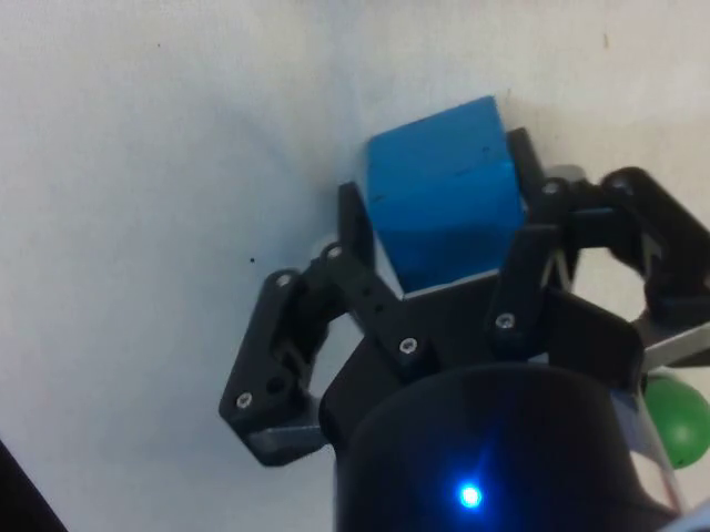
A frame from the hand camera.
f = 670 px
Q1. Quick one: the surface at (168, 104) or the surface at (245, 456), which is farther out from the camera? Answer in a sentence.
A1. In this photo, of the surface at (245, 456) and the surface at (168, 104), the more distant one is the surface at (245, 456).

Q2. Quick one: the surface at (409, 57) or the surface at (23, 302), which is farther out from the camera? Answer in a sentence.
A2. In this photo, of the surface at (23, 302) and the surface at (409, 57), the more distant one is the surface at (23, 302).

Q3. Quick one: the surface at (7, 77) or the surface at (143, 411), which is farther out from the camera? Answer in a sentence.
A3. In this photo, of the surface at (143, 411) and the surface at (7, 77), the more distant one is the surface at (143, 411).

